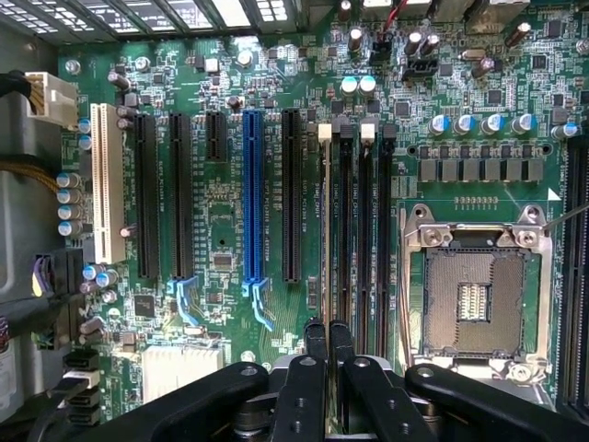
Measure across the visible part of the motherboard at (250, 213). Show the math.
Actual span ≈ 27.1 cm
Endpoints: (62, 218), (565, 205)
Span in the image = √((565 - 62)² + (218 - 205)²) = 503 px
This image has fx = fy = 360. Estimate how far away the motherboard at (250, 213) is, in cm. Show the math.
Depth = focal length × actual span / span in the image = 360 × 27.1 / 503 = 19.4 cm
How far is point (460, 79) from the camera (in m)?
0.18
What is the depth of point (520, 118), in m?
0.18
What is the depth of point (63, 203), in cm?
20.6
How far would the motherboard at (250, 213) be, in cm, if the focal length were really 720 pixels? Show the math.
Depth = focal length × actual span / span in the image = 720 × 27.1 / 503 = 38.8 cm
